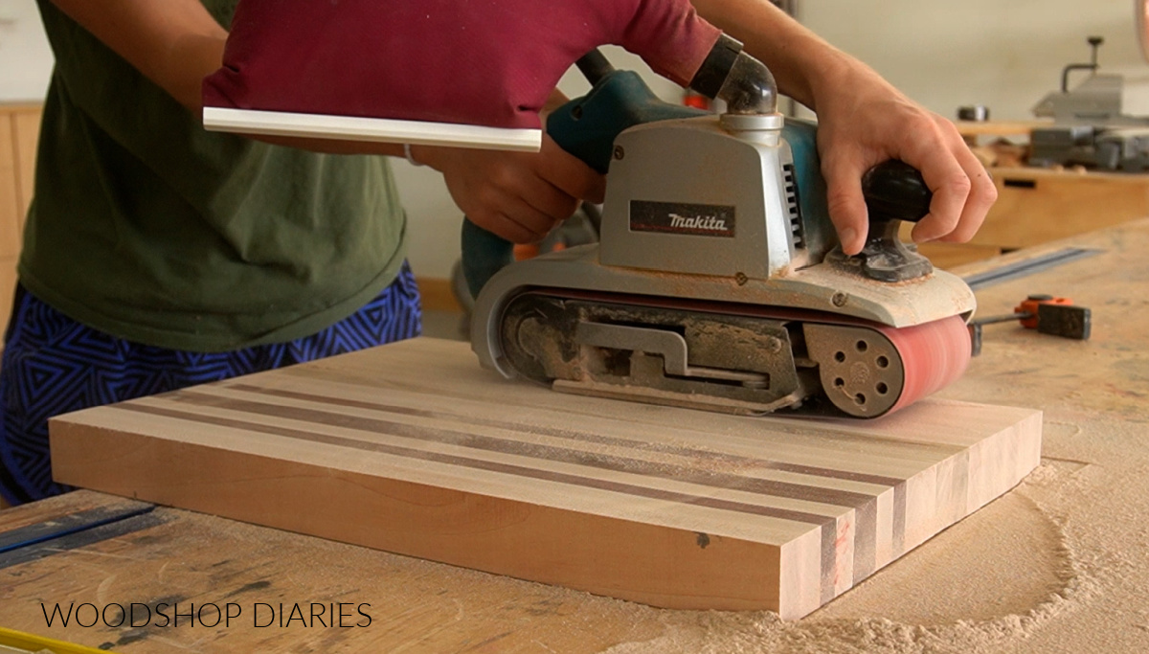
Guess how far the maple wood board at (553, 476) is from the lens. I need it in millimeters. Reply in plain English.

1161 millimeters from the camera.

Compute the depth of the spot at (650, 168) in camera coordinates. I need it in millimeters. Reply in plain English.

1320 millimeters from the camera.

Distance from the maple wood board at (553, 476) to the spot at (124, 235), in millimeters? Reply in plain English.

Estimated: 571 millimeters.

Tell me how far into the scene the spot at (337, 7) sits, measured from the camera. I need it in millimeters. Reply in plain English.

I'd say 1125 millimeters.

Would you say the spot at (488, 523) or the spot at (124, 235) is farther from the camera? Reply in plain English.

Farther: the spot at (124, 235)

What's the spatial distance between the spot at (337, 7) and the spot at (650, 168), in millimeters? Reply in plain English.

Looks like 284 millimeters.

